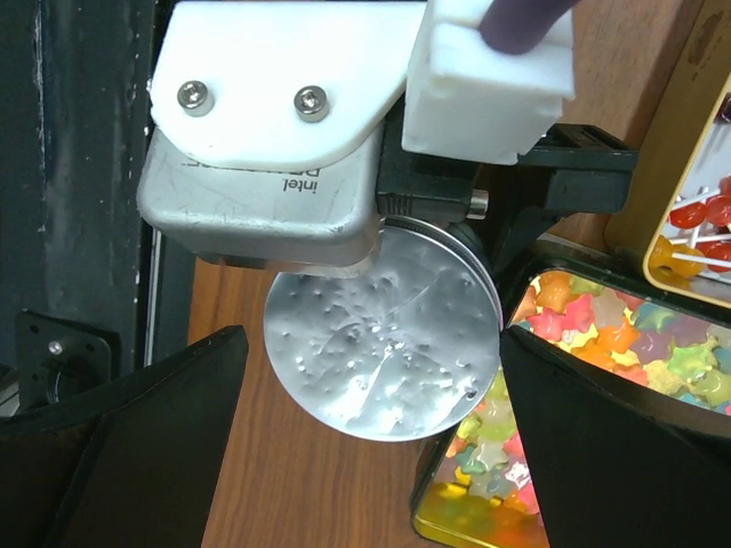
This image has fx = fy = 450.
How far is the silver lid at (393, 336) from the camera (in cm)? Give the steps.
True size: about 8.6 cm
Edges: (287, 390), (493, 286)
Size in the image = sqrt((493 - 287)^2 + (390 - 286)^2) = 231 px
Depth = focal length * true size / size in the image = 450 * 8.6 / 231 = 16.8 cm
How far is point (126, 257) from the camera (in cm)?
27.5
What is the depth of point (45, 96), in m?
0.244
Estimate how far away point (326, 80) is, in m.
0.073
